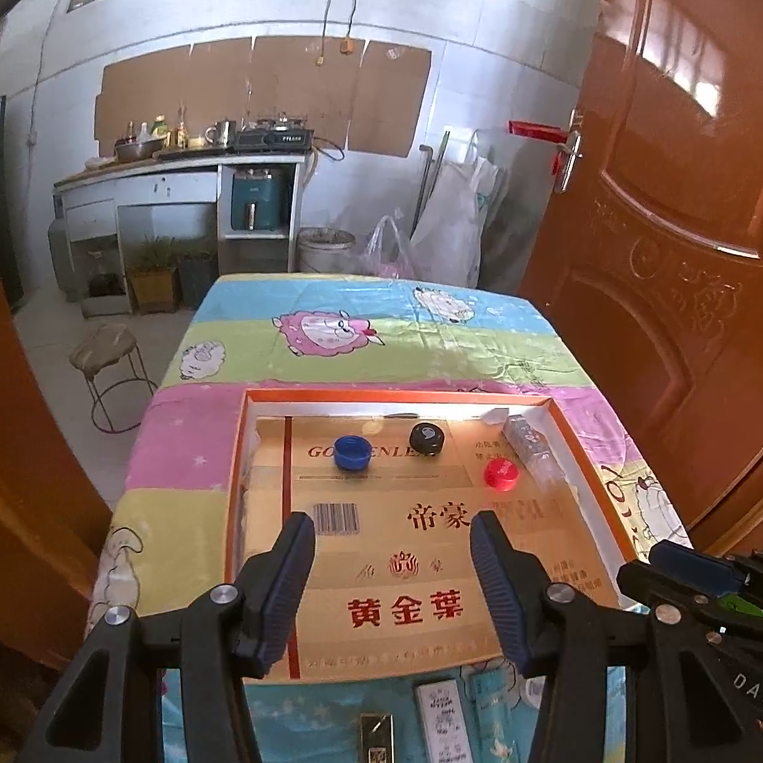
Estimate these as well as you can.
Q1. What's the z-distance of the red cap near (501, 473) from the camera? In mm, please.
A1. 307 mm.

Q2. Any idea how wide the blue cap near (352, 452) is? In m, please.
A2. 0.032 m.

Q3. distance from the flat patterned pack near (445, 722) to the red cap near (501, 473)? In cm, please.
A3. 20.0 cm.

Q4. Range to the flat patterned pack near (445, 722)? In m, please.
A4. 0.170 m.

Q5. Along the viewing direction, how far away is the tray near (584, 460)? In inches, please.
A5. 12.6 in.

